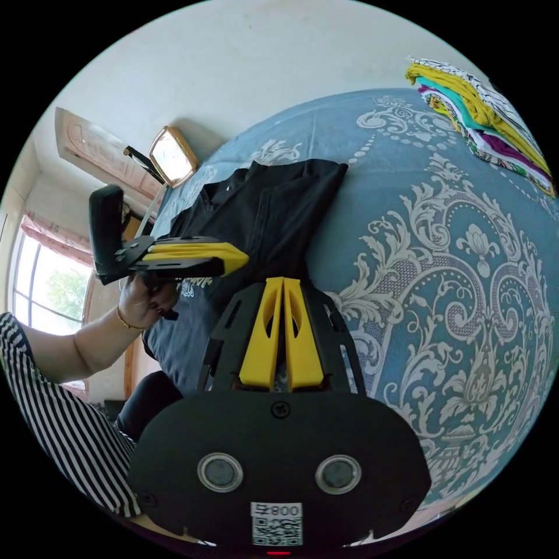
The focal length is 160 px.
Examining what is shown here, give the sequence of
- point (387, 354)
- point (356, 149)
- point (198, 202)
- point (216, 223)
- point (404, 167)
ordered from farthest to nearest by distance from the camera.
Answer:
point (198, 202) → point (216, 223) → point (356, 149) → point (404, 167) → point (387, 354)

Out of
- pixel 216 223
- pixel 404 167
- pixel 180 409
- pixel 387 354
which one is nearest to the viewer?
pixel 180 409

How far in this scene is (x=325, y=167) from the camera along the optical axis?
231 millimetres

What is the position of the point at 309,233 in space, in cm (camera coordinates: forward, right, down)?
(21.3, 3.9, -6.7)

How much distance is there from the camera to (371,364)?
13.7cm

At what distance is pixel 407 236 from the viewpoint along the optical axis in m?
0.15

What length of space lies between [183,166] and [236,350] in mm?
1148

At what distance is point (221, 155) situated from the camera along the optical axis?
1.895ft

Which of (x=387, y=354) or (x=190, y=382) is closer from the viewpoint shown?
(x=387, y=354)

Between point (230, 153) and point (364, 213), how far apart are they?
2.121 ft

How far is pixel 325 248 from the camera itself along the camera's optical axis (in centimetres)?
20.4

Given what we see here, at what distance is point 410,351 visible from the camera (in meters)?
0.12

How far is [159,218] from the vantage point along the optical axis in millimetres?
781

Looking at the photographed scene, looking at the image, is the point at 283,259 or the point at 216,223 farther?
the point at 216,223

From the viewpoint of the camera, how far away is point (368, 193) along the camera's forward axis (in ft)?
0.63

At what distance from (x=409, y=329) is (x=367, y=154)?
0.29m

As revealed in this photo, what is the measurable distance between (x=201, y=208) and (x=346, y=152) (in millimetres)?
428

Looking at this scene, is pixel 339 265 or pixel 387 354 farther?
pixel 339 265

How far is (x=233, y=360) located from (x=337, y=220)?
209 millimetres

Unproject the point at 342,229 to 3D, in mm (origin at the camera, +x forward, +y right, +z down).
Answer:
(198, 81, -70)

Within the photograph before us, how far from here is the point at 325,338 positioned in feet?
0.24

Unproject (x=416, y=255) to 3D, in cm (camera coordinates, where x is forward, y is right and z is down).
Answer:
(14.1, 14.9, -3.0)

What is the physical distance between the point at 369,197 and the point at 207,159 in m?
0.93
